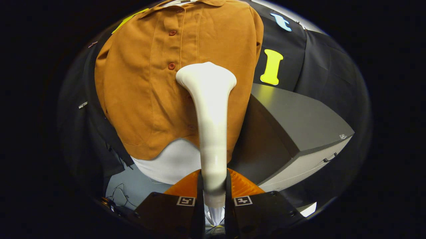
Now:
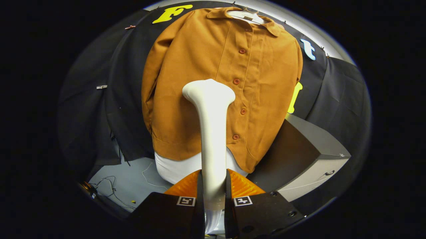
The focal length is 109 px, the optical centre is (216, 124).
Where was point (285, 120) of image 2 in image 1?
[251, 95]
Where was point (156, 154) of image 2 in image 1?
[132, 157]
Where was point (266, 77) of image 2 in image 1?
[209, 51]
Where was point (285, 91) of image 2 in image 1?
[241, 60]
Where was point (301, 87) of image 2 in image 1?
[281, 57]
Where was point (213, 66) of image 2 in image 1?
[145, 59]
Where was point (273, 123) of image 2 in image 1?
[233, 102]
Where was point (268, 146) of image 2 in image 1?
[236, 132]
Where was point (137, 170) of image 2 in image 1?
[139, 172]
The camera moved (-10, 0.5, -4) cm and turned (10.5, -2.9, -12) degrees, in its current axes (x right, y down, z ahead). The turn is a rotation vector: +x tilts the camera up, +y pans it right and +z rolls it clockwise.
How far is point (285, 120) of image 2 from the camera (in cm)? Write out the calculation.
In image 1: (251, 95)
Lens distortion: too large to triangulate
Estimated depth: about 25.9 cm
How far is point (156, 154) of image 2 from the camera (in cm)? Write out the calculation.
In image 1: (132, 157)
Lens distortion: too large to triangulate
Estimated depth: about 29.8 cm
